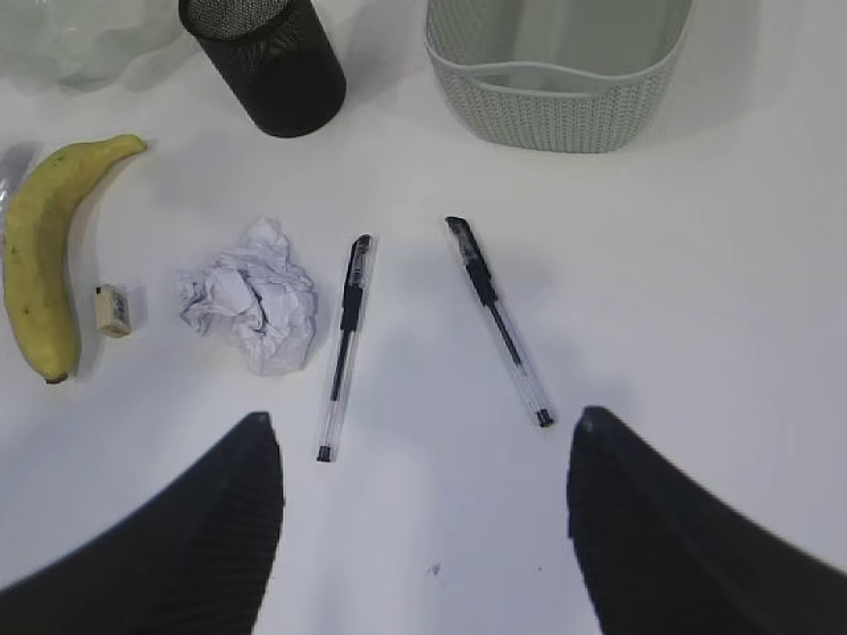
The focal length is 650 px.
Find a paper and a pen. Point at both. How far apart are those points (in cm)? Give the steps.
Paper: pixel (254, 296), depth: about 40.4 cm
Pen: pixel (531, 390), depth: about 38.5 cm
Gap in the image plane: about 17.8 cm
Depth gap = 40.4 - 38.5 = 1.9 cm
Distance = sqrt(gap in the image plane^2 + depth gap^2) = sqrt(17.8^2 + 1.9^2) = 17.9 cm
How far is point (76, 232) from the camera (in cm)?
50.4
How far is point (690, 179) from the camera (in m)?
0.417
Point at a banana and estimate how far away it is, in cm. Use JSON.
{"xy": [40, 214], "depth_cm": 47.0}
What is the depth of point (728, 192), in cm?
40.9
